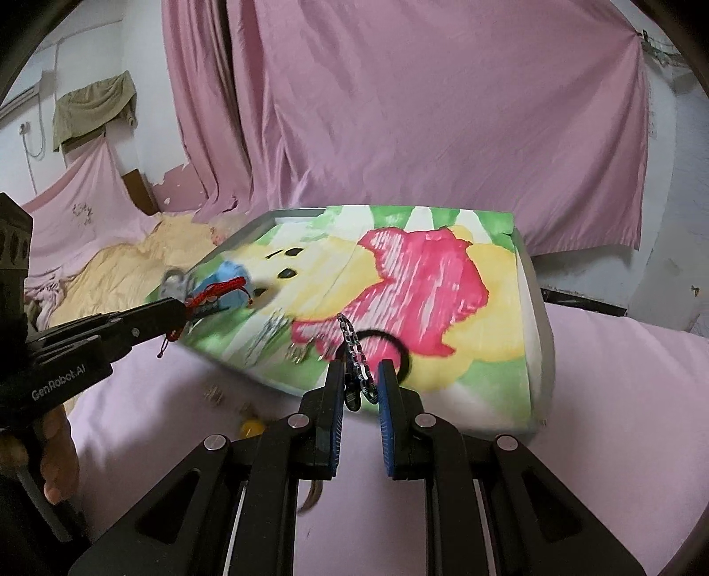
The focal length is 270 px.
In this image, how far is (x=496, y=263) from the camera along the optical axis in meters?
0.255

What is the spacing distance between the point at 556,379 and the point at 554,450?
2.28 inches

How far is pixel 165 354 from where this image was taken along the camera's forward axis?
0.741 ft

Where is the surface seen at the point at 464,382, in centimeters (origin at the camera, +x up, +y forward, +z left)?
(-5.7, 16.9, -7.3)

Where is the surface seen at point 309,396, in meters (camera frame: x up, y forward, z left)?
(-0.035, 0.093, 0.017)

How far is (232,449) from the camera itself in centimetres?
6.6

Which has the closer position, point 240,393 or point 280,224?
point 240,393

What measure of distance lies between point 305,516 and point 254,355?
0.134 m

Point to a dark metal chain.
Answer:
(355,355)

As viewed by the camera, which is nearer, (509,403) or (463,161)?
(509,403)

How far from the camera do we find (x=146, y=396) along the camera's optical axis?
0.612ft

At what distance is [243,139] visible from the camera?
115.0cm

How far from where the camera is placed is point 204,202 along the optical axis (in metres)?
1.601

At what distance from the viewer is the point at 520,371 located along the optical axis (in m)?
0.161

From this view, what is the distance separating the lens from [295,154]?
0.852 metres

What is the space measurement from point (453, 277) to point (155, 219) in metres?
2.323

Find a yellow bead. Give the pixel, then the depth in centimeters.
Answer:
(253,428), 15.0 centimeters

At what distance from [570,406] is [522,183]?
2.714 ft

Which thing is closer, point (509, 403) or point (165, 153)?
point (509, 403)
